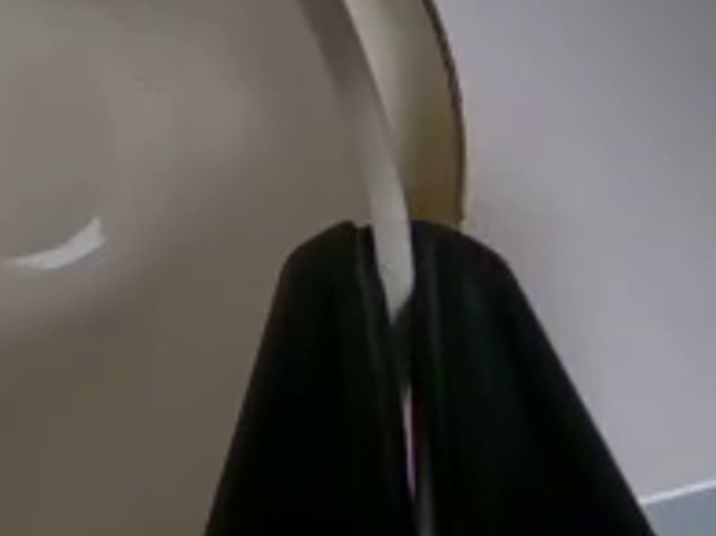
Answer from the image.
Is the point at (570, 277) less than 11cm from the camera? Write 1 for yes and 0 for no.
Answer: 0
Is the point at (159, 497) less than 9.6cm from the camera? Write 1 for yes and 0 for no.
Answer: 0
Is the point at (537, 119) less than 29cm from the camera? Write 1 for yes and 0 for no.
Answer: 1
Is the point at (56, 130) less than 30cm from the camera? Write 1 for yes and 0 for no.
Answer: 1
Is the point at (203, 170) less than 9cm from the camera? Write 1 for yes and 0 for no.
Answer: 0
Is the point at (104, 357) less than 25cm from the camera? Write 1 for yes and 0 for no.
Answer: 1
